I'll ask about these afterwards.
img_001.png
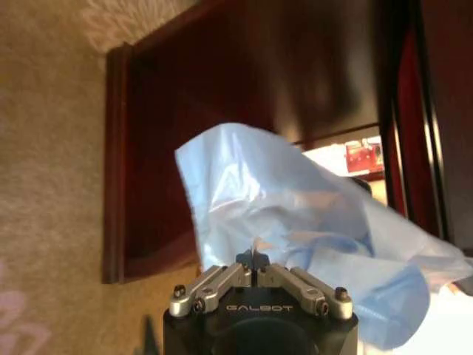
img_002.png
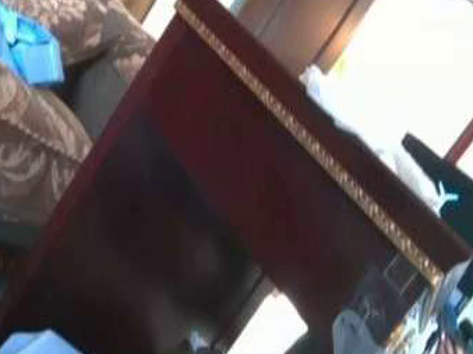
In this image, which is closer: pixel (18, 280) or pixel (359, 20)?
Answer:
Pixel (18, 280) is the nearer one.
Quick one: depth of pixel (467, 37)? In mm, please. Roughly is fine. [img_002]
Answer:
The camera is 2954 mm from pixel (467, 37).
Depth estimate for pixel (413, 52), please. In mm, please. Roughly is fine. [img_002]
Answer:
Estimated at 3067 mm.
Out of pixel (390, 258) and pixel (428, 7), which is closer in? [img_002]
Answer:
I'd say pixel (390, 258).
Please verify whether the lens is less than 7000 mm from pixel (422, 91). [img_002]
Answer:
yes
